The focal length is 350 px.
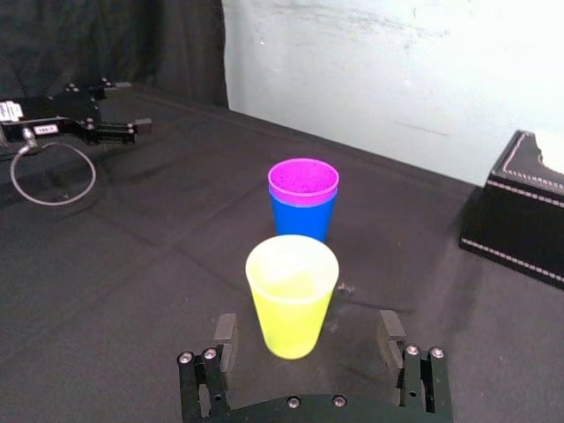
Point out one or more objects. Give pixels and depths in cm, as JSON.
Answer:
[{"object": "yellow-green cup", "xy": [293, 293], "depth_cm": 28.8}]

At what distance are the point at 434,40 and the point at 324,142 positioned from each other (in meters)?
0.310

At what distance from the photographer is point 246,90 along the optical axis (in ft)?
3.331

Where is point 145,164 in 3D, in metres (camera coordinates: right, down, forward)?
(-0.210, -0.079, 0.521)

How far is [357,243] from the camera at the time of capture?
1.256 ft

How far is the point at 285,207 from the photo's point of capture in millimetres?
303

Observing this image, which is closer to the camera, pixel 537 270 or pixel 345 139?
pixel 537 270

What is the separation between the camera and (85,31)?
742 mm

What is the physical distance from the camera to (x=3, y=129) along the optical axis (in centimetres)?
36.1

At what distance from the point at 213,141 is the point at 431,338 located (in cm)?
44.8

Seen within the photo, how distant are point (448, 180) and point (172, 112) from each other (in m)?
0.526

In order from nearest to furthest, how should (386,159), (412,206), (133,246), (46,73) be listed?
(133,246)
(412,206)
(386,159)
(46,73)

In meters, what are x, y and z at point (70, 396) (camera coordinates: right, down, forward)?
(-0.154, 0.128, 0.246)

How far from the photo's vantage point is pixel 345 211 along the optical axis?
16.91 inches

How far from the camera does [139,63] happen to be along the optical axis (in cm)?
86.4

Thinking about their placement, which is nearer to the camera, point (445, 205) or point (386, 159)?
point (445, 205)

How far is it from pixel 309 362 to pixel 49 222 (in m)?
0.343

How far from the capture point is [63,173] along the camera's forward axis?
49.6 cm
